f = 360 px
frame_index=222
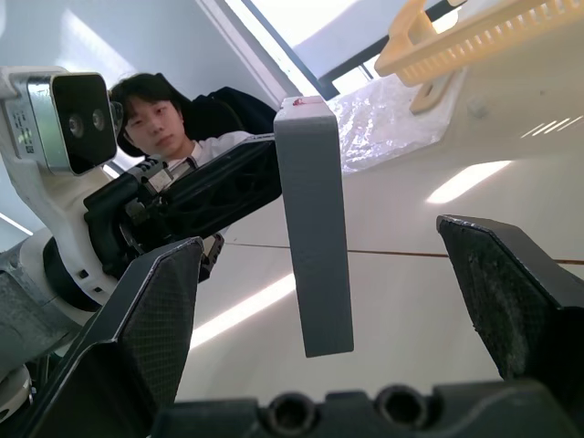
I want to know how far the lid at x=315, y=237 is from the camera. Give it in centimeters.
10.2
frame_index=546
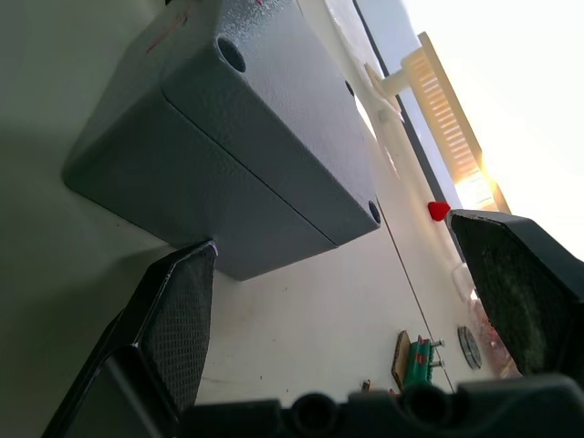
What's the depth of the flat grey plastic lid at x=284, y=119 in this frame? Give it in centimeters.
7.3
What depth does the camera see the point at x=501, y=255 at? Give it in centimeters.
7.5
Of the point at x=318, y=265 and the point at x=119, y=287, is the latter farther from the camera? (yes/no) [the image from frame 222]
no
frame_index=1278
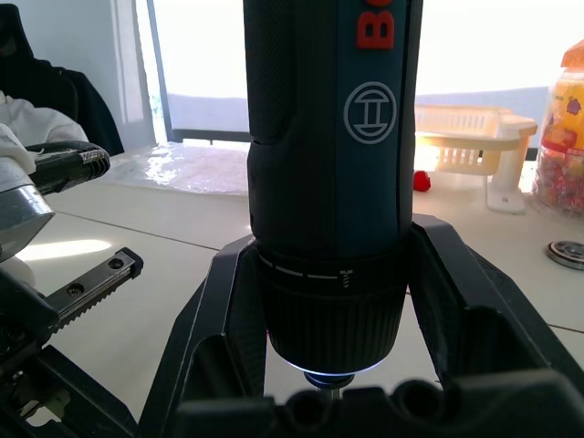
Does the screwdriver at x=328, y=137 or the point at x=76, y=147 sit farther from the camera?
point at x=76, y=147
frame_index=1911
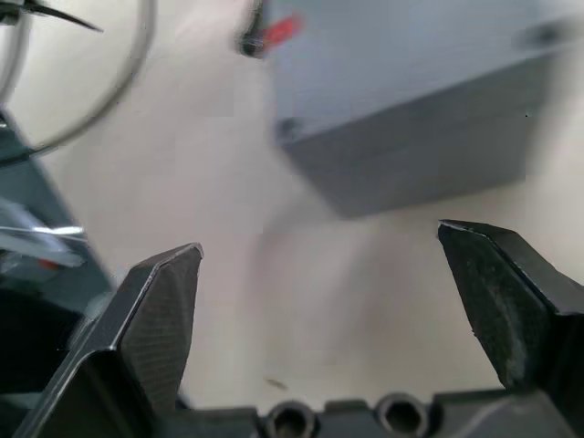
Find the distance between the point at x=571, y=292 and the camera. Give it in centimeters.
6.2
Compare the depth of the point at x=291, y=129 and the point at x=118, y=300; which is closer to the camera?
point at x=118, y=300
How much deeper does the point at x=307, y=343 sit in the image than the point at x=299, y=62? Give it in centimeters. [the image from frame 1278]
2.1
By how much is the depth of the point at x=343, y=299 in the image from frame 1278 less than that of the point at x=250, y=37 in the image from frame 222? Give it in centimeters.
95.1
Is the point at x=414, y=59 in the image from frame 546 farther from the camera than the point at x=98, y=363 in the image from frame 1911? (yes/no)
yes
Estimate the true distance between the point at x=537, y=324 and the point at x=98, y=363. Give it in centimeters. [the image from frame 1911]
7.9
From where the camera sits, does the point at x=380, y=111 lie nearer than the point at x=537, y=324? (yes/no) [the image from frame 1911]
no
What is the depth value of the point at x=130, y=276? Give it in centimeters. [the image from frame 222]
7.5
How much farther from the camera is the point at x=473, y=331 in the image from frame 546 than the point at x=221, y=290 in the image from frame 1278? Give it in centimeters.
33.4
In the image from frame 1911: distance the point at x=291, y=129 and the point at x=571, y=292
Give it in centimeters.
7.7
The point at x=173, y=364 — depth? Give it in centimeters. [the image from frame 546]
6.6
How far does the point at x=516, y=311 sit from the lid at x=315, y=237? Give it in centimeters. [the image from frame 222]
5.3
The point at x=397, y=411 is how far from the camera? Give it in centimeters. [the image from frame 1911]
6.0
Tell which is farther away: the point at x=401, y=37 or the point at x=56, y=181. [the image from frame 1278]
point at x=56, y=181
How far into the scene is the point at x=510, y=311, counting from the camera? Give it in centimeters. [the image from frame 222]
7.0
